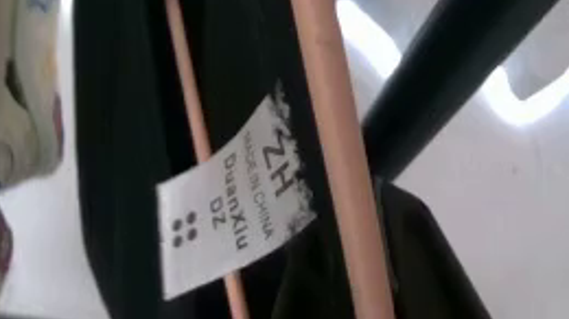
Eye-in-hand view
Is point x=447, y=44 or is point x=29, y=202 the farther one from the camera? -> Point x=29, y=202
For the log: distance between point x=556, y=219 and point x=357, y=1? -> 0.53 metres
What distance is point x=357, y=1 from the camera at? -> 1.28 metres
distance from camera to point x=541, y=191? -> 1.26 metres
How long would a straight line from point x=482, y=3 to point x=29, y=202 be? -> 1.03 metres
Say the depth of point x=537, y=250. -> 1.22 metres
